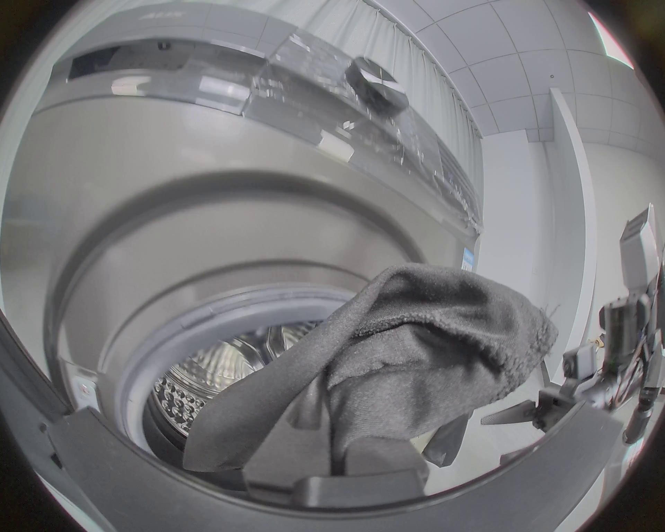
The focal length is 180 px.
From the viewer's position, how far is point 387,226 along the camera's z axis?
0.481 ft

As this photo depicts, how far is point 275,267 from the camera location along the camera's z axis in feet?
0.368

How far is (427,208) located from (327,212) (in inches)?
4.41

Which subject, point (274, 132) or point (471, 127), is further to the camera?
point (471, 127)

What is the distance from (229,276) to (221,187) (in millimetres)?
51

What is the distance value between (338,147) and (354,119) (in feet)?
0.090

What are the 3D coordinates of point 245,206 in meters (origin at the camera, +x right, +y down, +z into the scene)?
(-0.050, -0.034, 0.095)

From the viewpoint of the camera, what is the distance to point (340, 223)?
128 millimetres

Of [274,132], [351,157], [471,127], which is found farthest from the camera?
[471,127]

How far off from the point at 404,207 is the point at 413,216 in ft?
0.054

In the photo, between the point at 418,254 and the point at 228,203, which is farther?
the point at 418,254

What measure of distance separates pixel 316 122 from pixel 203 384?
528 millimetres

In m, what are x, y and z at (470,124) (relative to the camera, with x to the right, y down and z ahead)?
(1.850, -1.885, 1.615)

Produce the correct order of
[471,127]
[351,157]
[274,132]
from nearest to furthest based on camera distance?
[274,132], [351,157], [471,127]

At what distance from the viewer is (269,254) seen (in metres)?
0.109

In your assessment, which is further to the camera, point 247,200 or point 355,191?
point 355,191

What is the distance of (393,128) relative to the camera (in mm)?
120

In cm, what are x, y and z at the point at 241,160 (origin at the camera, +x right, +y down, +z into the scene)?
(-4.8, -5.6, 8.0)

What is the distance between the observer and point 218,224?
0.294ft

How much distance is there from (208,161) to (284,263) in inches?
2.94

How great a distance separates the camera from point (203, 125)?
0.214 feet

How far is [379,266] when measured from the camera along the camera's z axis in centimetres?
15.6

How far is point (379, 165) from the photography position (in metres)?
0.125
